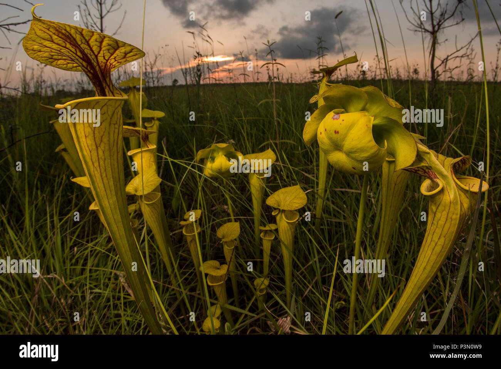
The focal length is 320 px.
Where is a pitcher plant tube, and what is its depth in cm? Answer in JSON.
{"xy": [98, 133], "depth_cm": 41.8}
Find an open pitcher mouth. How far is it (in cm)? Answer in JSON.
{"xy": [91, 99], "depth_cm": 39.9}
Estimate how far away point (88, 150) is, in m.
0.42
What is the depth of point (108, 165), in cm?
43.1
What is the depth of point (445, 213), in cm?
39.5
